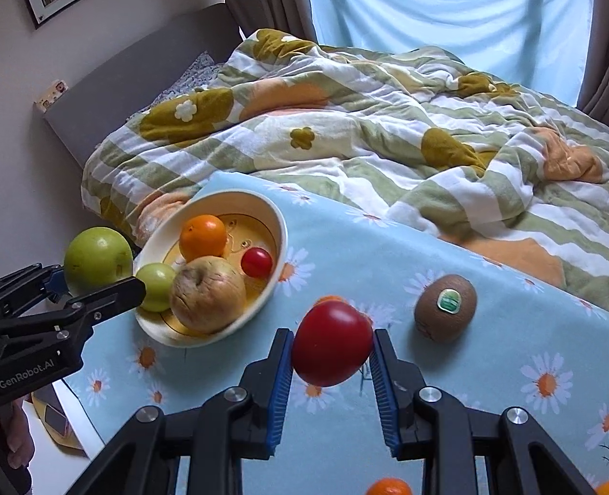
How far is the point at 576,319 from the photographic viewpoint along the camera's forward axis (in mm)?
197

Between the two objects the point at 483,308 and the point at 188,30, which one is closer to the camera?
the point at 483,308

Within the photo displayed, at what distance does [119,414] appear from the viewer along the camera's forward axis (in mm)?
255

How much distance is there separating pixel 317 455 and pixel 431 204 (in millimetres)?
399

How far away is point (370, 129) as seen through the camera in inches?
26.43

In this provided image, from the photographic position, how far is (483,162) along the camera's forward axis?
0.57 meters

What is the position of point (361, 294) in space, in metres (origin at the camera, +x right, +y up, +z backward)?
(0.055, -0.045, -0.279)

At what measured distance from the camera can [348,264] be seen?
302mm

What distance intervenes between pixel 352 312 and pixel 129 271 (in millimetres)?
147

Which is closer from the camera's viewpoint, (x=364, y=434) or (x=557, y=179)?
(x=364, y=434)

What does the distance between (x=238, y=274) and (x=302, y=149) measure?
0.53 m

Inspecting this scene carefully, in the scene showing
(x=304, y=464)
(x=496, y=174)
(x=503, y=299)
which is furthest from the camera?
(x=496, y=174)

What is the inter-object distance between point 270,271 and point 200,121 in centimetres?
76.5

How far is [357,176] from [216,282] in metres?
0.46

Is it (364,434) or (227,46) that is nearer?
(364,434)

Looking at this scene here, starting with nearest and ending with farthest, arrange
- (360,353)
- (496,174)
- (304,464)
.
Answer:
(360,353) < (304,464) < (496,174)

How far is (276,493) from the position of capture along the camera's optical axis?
0.19 metres

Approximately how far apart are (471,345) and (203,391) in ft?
0.85

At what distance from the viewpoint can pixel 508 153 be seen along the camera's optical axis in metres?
0.52

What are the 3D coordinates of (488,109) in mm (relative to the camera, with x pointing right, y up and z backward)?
(546, 433, -700)

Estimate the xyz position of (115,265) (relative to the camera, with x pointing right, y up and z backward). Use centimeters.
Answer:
(-11.5, -0.9, -15.3)

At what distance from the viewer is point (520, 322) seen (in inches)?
8.60

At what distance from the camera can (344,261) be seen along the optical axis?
0.31 meters
